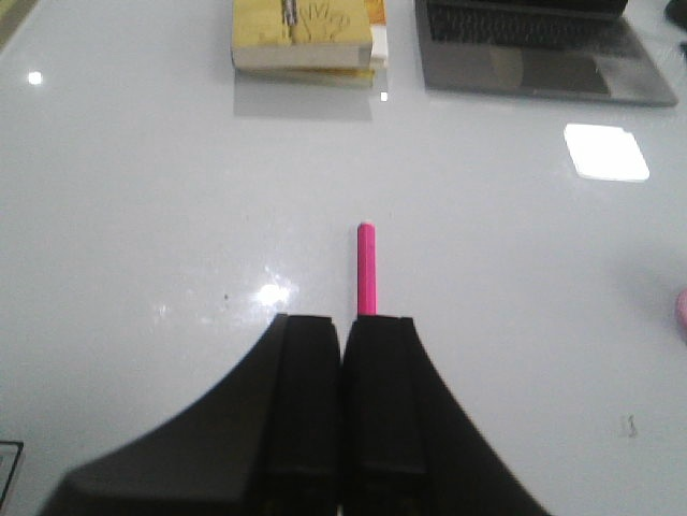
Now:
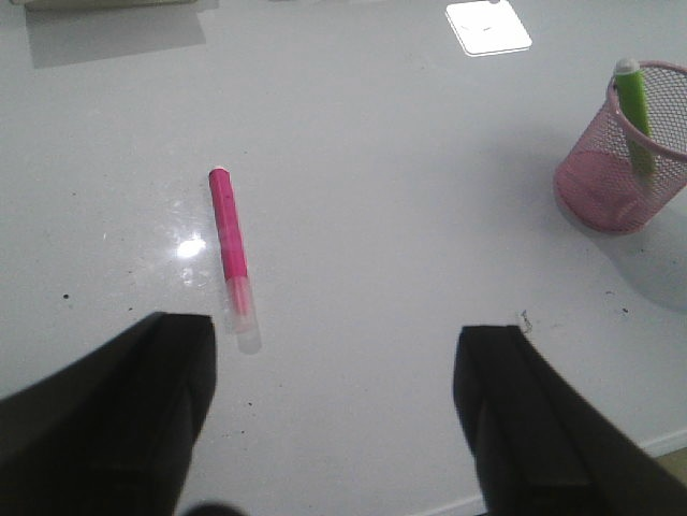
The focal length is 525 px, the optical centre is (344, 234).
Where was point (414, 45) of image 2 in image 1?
[553, 156]
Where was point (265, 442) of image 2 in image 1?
hidden
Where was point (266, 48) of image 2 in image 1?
[421, 135]
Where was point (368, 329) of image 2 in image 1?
[476, 392]
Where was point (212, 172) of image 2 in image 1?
[361, 224]
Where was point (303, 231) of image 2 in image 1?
[429, 292]
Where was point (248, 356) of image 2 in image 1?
hidden
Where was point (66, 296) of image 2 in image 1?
[226, 296]
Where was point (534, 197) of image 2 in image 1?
[652, 313]
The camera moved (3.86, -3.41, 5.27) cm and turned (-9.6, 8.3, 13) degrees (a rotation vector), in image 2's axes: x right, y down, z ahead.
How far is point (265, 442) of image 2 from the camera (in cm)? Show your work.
Match in image 1: hidden, so can't triangulate
Depth ≈ 31.7 cm
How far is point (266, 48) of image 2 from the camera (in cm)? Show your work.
Match in image 1: (421, 135)
Lens distortion: small
Corrected for the turn = (421, 135) rotated by (9.6, -8.3, -13) degrees = (311, 35)
Disparity in x = 311 − 266 = 45 px
Pixels from centre = 311 − 344 = -33 px
Depth = (focal length × move right − pixels from centre × move ahead) ÷ disparity = (525 × 3.86 − (-33) × 5.27) ÷ 45 = (2026.5 − (-173.91)) ÷ 45 = 2200.41 ÷ 45 = 48.9 cm
